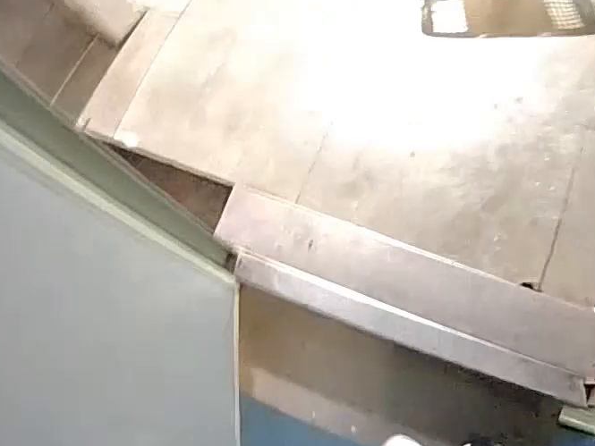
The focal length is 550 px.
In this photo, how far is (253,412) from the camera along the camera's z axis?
1345 mm

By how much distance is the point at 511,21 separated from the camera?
129.0 cm

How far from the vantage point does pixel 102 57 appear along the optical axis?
5.502ft

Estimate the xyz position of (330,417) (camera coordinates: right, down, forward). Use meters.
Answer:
(0.071, 0.472, 1.281)

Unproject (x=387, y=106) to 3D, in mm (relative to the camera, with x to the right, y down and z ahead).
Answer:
(210, -279, 1280)

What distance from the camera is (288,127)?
4.357 feet

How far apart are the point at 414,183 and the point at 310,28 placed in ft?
1.663

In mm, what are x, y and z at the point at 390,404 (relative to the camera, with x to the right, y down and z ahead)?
(214, 435, 1249)

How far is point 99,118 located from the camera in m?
1.460

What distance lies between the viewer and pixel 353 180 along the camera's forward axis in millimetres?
1256

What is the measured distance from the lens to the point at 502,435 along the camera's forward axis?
1.173 metres

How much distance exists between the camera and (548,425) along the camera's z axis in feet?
3.880

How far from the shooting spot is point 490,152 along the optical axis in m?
1.200

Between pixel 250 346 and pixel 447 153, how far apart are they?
662mm
